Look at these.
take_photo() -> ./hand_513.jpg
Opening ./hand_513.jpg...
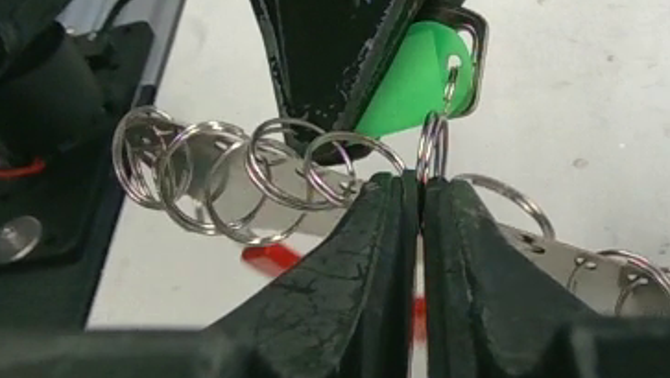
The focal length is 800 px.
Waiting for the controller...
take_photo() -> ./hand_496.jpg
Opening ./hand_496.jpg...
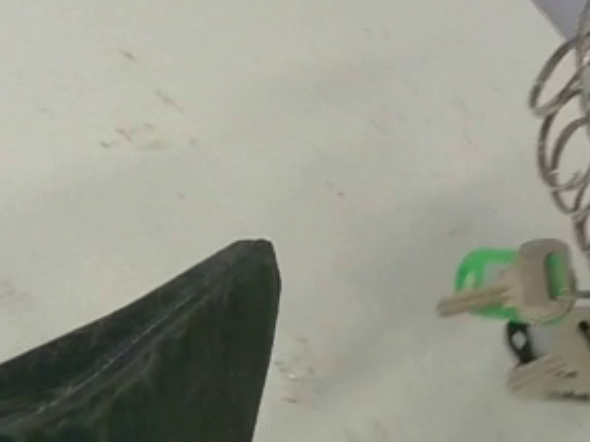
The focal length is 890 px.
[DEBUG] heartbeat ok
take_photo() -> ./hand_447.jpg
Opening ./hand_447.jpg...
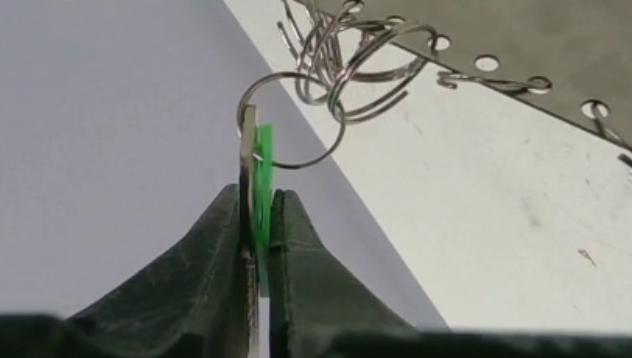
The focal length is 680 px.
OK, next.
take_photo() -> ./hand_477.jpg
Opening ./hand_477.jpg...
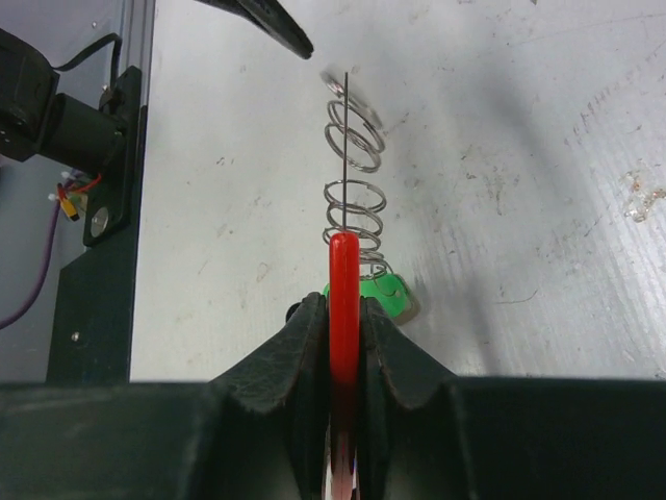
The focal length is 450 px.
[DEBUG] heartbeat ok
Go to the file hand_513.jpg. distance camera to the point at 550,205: 35.9 cm.
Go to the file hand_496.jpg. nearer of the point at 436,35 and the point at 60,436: The point at 60,436.
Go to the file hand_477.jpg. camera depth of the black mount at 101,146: 43.8 cm.
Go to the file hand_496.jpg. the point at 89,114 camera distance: 47.3 cm.
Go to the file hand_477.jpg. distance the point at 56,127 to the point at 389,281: 35.7 cm.
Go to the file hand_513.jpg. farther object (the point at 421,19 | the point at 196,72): The point at 196,72.
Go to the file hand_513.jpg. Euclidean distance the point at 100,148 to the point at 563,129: 25.9 cm.
